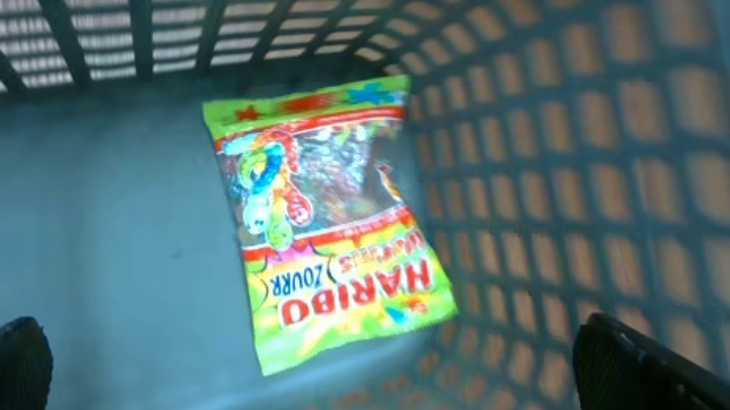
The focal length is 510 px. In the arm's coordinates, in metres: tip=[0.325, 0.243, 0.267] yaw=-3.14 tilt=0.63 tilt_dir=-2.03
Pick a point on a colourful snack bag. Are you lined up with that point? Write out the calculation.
Colourful snack bag: at (347, 279)
Spot straight below the gripper: (191, 251)
Error right in the picture ≈ 0.099 m
Error up in the picture ≈ -0.018 m
Picture right, in the arm's axes = (cos(yaw), sin(yaw)) = (cos(-3.14), sin(-3.14)) = (-1.000, -0.002)
Picture up, in the arm's axes = (-sin(yaw), cos(yaw)) = (0.002, -1.000)
Move = error right × picture right + error up × picture up = 0.099 × (-1.000, -0.002) + (-0.018) × (0.002, -1.000) = (-0.099, 0.018) m
Target = tip + move = (0.325, 0.243) + (-0.099, 0.018) = (0.226, 0.261) m
Length of the move = √((-0.099)² + 0.018²) = 0.101 m
Lined up (within 0.02 m)? 0.101 ≥ 0.02, so no
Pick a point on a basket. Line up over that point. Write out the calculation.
Basket: at (41, 11)
Spot straight below the gripper: (191, 251)
Error right in the picture ≈ -0.076 m
Error up in the picture ≈ 0.108 m
Picture right, in the arm's axes = (cos(yaw), sin(yaw)) = (cos(-3.14), sin(-3.14)) = (-1.000, -0.002)
Picture up, in the arm's axes = (-sin(yaw), cos(yaw)) = (0.002, -1.000)
Move = error right × picture right + error up × picture up = -0.076 × (-1.000, -0.002) + 0.108 × (0.002, -1.000) = (0.076, -0.108) m
Target = tip + move = (0.325, 0.243) + (0.076, -0.108) = (0.401, 0.135) m
Length of the move = √(0.076² + (-0.108)²) = 0.132 m
Already lined up (within 0.02 m)? 0.132 ≥ 0.02, so no
